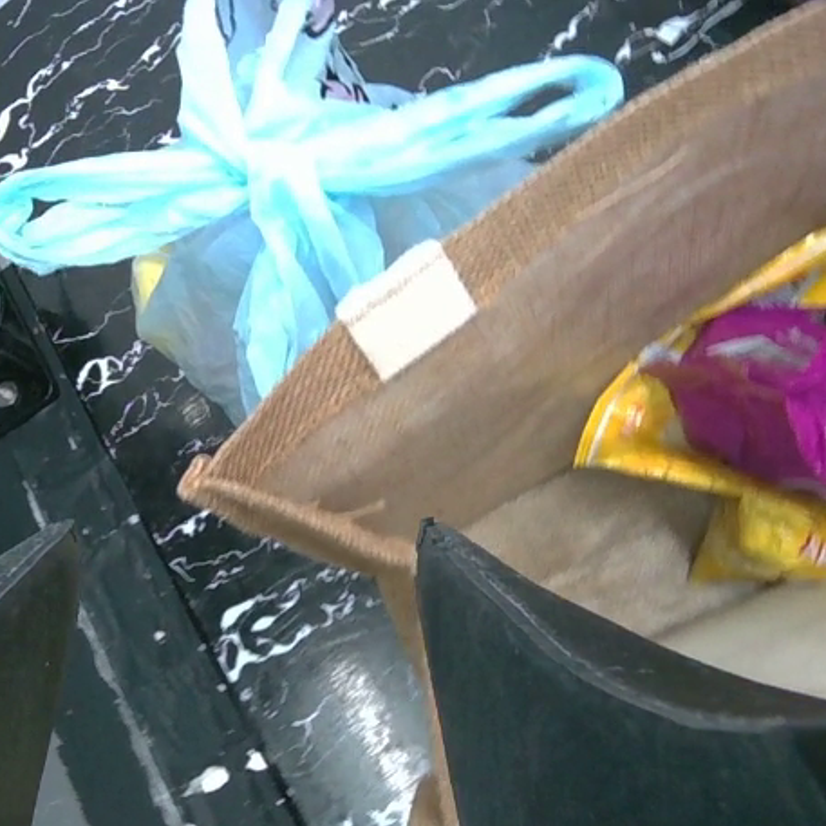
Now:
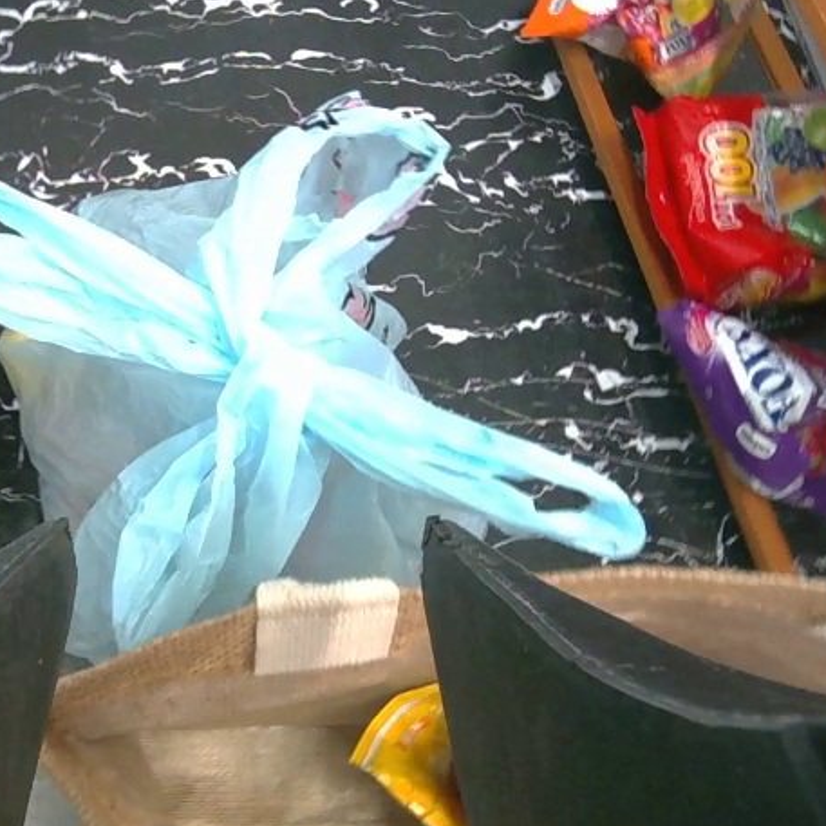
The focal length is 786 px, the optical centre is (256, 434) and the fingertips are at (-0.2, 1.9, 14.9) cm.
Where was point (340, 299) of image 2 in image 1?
[317, 94]
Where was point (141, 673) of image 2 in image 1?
[294, 419]
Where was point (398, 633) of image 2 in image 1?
[469, 282]
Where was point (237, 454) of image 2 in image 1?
[294, 249]
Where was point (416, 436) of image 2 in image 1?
[409, 137]
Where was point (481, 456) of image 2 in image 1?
[463, 113]
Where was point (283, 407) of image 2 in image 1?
[298, 188]
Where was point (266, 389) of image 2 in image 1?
[276, 182]
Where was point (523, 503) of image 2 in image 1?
[511, 123]
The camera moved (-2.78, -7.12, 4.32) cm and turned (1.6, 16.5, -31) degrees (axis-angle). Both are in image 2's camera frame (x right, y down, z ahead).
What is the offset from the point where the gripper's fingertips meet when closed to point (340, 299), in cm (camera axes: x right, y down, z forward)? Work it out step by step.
In image 1: (317, 94)
Lens distortion: small
With the camera's turn undone = (317, 94) rotated by (-1.6, -16.5, 31) degrees = (259, 142)
Shift in y = 142 - 299 = -157 px
Pixels from centre = 142 - 434 = -292 px
Depth = (focal length * move down - pixels from centre * move ahead) / shift = (786 * (-7.12) - (-292) * 4.32) / (-157) = (-5596.32 - (-1261.44)) / (-157) = -4334.88 / (-157) = 27.6 cm
Right of the camera = (x - centre x) * depth / focal length = (340 - 256) * 27.6 / 786 = 2.9 cm
Down from the camera = (y - centre y) * depth / focal length = (299 - 434) * 27.6 / 786 = -4.7 cm
From the fingertips = (right, down, depth) - fingertips = (2.9, -4.7, 27.6) - (-0.2, 1.9, 14.9) = (3.1, -6.6, 12.7) cm
Is that point where the fingertips would close? no
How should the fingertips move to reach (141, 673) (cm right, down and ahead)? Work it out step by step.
In image 1: (294, 419)
Lens distortion: small
With the camera's turn undone = (294, 419) rotated by (-1.6, -16.5, 31) degrees = (72, 401)
Shift in y = 401 - 673 = -272 px
Pixels from centre = 401 - 434 = -33 px
Depth = (focal length * move down - pixels from centre * move ahead) / shift = (786 * (-7.12) - (-33) * 4.32) / (-272) = (-5596.32 - (-142.56)) / (-272) = -5453.76 / (-272) = 20.1 cm
Right of the camera = (x - centre x) * depth / focal length = (141 - 256) * 20.1 / 786 = -2.9 cm
Down from the camera = (y - centre y) * depth / focal length = (673 - 434) * 20.1 / 786 = 6.1 cm
From the fingertips = (right, down, depth) - fingertips = (-2.9, 6.1, 20.1) - (-0.2, 1.9, 14.9) = (-2.7, 4.2, 5.2) cm
Is that point where the fingertips would close? no
